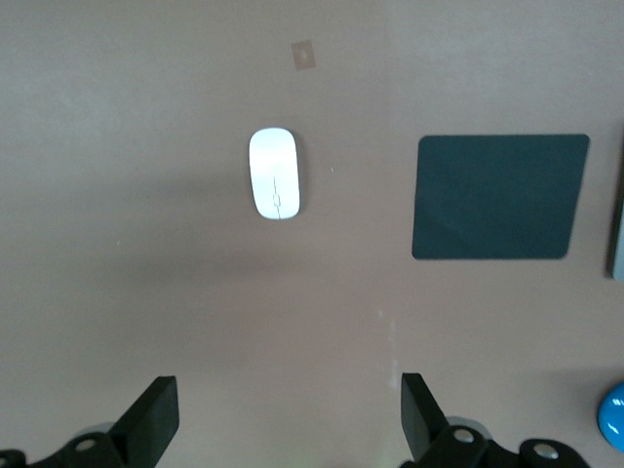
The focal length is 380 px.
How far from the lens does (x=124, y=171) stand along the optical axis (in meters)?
0.487

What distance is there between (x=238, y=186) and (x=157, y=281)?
0.603ft

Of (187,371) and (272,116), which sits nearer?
(272,116)

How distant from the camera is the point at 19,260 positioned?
0.531 m

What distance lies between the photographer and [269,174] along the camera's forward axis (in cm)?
47.0

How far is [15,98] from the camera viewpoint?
1.519ft

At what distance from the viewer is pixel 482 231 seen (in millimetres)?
496

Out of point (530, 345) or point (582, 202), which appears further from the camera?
point (530, 345)

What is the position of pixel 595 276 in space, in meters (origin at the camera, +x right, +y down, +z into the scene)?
(0.383, 0.052, 0.511)

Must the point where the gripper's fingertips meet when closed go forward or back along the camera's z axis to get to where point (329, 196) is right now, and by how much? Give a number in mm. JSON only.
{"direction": "forward", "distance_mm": 325}

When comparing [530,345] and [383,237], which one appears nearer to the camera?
[383,237]

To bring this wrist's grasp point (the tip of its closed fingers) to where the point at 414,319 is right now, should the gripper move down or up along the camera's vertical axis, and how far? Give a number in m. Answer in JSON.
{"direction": "down", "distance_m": 0.054}

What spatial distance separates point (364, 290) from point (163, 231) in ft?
0.940

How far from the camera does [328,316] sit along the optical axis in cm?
54.2

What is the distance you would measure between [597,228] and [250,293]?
1.551 feet

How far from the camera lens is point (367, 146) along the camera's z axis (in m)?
0.468

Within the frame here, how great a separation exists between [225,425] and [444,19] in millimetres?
651

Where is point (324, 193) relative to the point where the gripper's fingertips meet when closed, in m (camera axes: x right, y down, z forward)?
(0.022, -0.120, 0.324)

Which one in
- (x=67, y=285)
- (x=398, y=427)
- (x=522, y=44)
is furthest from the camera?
(x=398, y=427)

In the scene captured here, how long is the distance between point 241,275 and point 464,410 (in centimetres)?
40.5

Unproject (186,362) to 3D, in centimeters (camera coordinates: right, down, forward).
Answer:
(-19.6, 18.9, 57.4)

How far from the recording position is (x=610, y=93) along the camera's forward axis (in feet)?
1.444

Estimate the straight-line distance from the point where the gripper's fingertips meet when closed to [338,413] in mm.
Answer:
484

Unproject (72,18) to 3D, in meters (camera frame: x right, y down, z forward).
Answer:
(-0.280, -0.255, 0.433)

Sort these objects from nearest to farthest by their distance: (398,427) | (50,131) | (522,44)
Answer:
(522,44) → (50,131) → (398,427)

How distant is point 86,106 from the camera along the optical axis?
463 millimetres

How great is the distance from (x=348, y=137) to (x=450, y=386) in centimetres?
40.1
